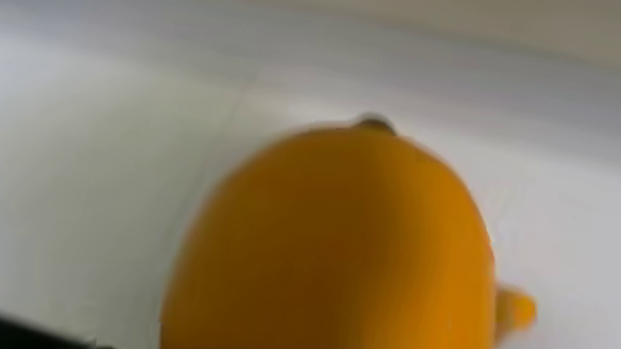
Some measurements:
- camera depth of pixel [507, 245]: 21.7cm.
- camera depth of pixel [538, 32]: 26.9cm.
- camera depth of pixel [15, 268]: 23.2cm.
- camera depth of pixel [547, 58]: 27.4cm.
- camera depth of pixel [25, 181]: 25.7cm.
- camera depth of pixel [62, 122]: 27.6cm.
